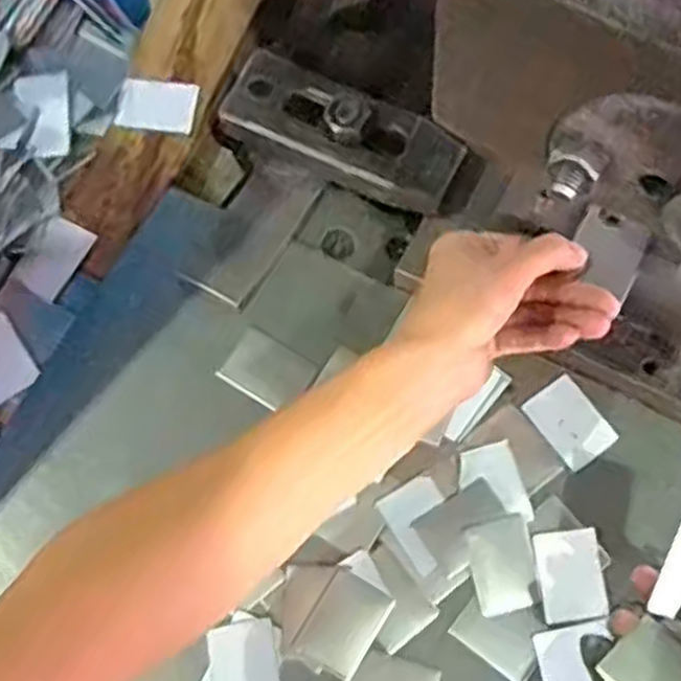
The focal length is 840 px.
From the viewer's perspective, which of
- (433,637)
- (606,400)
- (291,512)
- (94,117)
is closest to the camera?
(291,512)

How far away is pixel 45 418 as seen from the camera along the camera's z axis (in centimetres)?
48.9

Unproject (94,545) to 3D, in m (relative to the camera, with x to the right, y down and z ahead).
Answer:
(-0.091, 0.077, 0.318)

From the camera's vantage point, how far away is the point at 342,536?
0.443 m

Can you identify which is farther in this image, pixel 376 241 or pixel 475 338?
pixel 376 241

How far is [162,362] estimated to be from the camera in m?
0.499

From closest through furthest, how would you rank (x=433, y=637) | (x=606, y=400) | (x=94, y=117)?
(x=433, y=637) < (x=606, y=400) < (x=94, y=117)

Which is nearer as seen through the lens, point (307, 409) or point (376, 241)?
point (307, 409)

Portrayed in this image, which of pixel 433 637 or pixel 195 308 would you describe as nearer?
pixel 433 637

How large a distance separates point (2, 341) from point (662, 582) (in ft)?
1.257

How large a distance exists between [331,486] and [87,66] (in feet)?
1.116

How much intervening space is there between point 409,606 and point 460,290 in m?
0.168

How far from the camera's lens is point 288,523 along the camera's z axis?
0.347m

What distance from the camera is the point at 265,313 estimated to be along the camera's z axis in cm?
50.6

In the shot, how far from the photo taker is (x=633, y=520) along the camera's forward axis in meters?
0.436

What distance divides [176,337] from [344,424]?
183 millimetres

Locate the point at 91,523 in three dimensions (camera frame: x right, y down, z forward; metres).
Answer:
(-0.094, 0.070, 0.326)

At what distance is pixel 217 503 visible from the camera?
0.333 metres

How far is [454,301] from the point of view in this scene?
1.256ft

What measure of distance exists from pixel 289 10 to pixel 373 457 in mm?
353

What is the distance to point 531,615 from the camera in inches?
16.63

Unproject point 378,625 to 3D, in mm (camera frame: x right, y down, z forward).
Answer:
(19, 148, 424)

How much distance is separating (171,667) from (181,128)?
1.081ft
